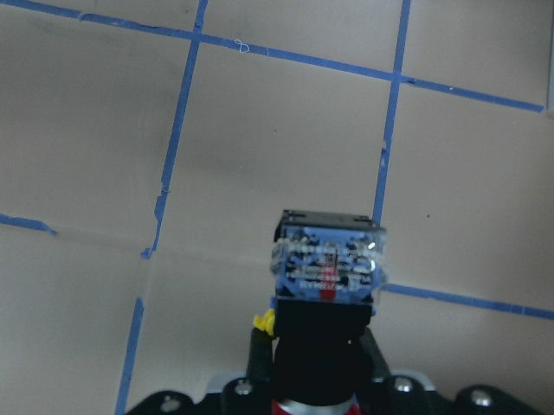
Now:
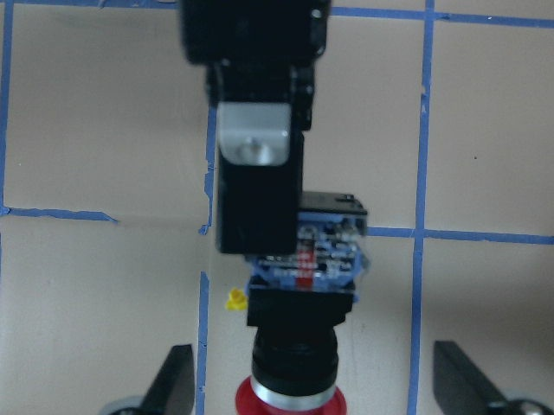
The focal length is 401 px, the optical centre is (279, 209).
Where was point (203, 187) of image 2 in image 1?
[154, 209]
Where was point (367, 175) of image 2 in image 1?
hidden
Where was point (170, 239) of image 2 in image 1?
[109, 258]
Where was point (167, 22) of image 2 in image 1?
[144, 44]
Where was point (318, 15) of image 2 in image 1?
moved
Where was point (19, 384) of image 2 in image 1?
out of view
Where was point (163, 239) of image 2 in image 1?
[102, 257]
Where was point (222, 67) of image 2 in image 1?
moved
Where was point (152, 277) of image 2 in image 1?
[83, 298]
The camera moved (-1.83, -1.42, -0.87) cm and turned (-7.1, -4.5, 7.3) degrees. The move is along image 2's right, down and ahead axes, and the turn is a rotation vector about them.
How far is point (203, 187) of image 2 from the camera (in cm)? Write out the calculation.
Same point in image 1: (154, 209)
Lens distortion: small
Corrected for the turn = (154, 209) rotated by (7.1, 4.5, -7.3) degrees = (185, 173)
Parallax in x = 185 - 203 = -18 px
Pixels from centre = 185 - 279 = -94 px
Depth = (focal length * move right - pixels from centre * move ahead) / parallax = (401 * (-1.83) - (-94) * (-0.87)) / (-18) = (-733.83 - 81.78) / (-18) = -815.61 / (-18) = 45.3 cm
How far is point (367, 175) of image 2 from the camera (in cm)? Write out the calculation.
Same point in image 1: hidden, so can't triangulate
Depth ~ 45.3 cm
